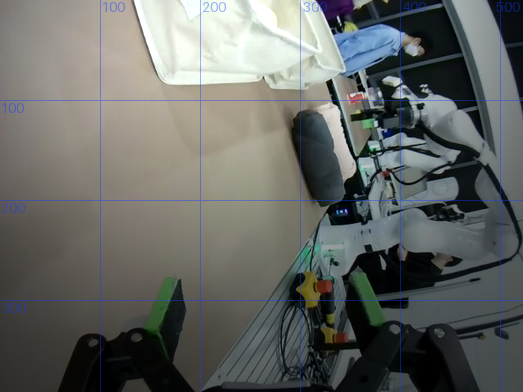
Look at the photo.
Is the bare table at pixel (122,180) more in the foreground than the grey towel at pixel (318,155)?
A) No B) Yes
B
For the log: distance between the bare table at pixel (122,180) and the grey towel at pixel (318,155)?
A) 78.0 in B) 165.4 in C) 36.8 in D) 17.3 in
D
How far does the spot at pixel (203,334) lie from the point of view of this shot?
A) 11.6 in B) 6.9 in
A
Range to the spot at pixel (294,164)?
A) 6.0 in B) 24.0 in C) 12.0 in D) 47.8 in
B
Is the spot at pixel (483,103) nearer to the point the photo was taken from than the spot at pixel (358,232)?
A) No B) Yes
A
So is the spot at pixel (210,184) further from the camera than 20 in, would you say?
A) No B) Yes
A
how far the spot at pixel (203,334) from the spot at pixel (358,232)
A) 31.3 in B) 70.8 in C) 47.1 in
A
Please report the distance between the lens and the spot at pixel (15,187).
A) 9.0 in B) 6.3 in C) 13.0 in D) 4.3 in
B
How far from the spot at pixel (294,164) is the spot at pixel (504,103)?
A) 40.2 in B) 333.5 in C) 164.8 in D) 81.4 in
C
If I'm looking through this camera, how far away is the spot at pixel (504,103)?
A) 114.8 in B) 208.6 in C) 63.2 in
A
